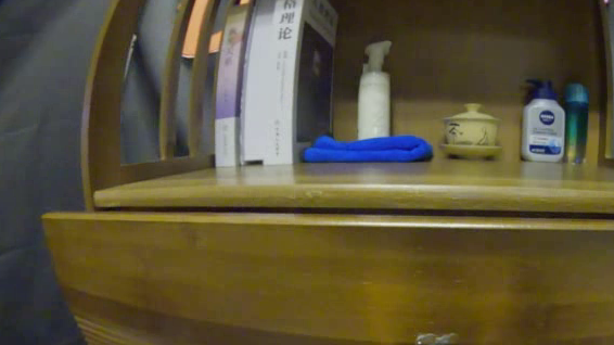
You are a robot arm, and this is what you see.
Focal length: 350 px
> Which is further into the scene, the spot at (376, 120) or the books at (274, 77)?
the spot at (376, 120)
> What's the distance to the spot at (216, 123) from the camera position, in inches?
~16.9 inches
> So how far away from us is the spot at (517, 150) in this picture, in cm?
~45.1 centimeters
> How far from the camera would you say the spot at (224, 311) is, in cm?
~15.5 centimeters
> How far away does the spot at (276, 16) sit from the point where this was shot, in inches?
~15.5 inches
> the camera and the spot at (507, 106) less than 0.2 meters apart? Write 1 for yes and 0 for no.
0
